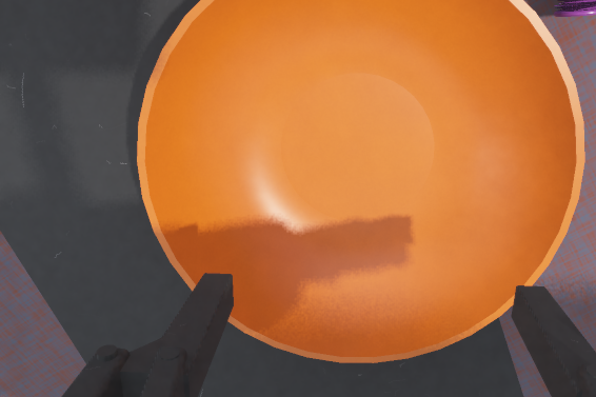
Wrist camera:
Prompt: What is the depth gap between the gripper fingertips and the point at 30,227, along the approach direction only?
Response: In the pointing direction, the distance still to close between the jaws and the point at 30,227 is 3.3 in.

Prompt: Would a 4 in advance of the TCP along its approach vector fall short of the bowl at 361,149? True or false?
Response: False.

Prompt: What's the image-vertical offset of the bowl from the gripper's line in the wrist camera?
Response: The vertical component of the bowl's offset from the gripper axis, in the wrist image, is 1.1 in up.

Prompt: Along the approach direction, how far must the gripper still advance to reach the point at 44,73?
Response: Looking down the gripper's axis, the fingertips are behind the point at 44,73 by 3.3 in.

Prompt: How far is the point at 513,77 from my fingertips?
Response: The gap between the jaw tips and the point at 513,77 is about 4.0 in.

